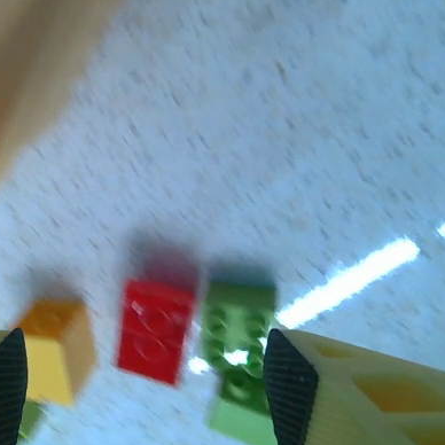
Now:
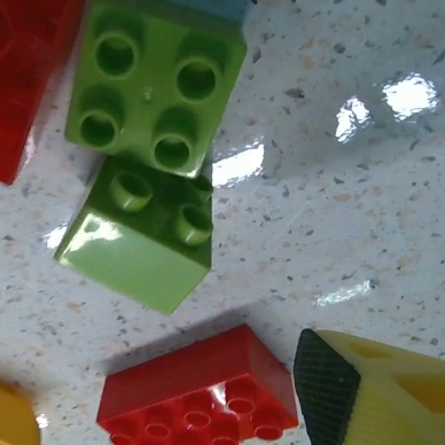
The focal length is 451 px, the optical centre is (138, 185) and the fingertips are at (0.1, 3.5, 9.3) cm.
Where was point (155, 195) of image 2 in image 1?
[254, 388]
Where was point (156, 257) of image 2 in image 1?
[261, 422]
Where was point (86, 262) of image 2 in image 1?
[224, 427]
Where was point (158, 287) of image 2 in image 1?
[265, 438]
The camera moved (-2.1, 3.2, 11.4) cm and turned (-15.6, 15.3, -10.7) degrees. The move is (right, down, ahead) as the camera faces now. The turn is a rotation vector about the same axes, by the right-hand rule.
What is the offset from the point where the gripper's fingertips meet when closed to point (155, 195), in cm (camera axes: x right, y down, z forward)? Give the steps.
Same point in image 1: (254, 388)
Lens distortion: small
Without the rotation = (254, 388) rotated by (15.6, -15.3, 10.7) degrees = (102, 256)
Disparity in y = 256 - 195 = 61 px
Pixels from centre = 256 - 185 = 71 px
Depth = (focal length · move down - pixels from centre · move ahead) / disparity = (451 · 3.2 - 71 · 11.4) / 61 = (1443.2 - 809.4) / 61 = 633.8 / 61 = 10.4 cm
Right of the camera = (x - centre x) · depth / focal length = (155 - 138) · 10.4 / 451 = 0.4 cm
Down from the camera = (y - centre y) · depth / focal length = (195 - 185) · 10.4 / 451 = 0.2 cm
From the fingertips = (right, down, depth) - fingertips = (0.4, 0.2, 10.4) - (0.1, 3.5, 9.3) = (0.3, -3.3, 1.1) cm
If I closed now, would that point be between the fingertips? no
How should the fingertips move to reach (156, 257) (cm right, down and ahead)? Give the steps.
Same point in image 1: (261, 422)
Lens distortion: small
Without the rotation = (261, 422) rotated by (15.6, -15.3, 10.7) degrees = (102, 284)
Disparity in x = 102 - 156 = -54 px
Pixels from centre = 102 - 138 = -36 px
Depth = (focal length · move right - pixels from centre · move ahead) / disparity = (451 · (-2.1) - (-36) · 11.4) / (-54) = (-947.1 - (-410.4)) / (-54) = -536.7 / (-54) = 9.9 cm
Right of the camera = (x - centre x) · depth / focal length = (156 - 138) · 9.9 / 451 = 0.4 cm
Down from the camera = (y - centre y) · depth / focal length = (257 - 185) · 9.9 / 451 = 1.6 cm
From the fingertips = (right, down, depth) - fingertips = (0.4, 1.6, 9.9) - (0.1, 3.5, 9.3) = (0.3, -1.9, 0.6) cm
If I closed now, would that point be between the fingertips? maybe
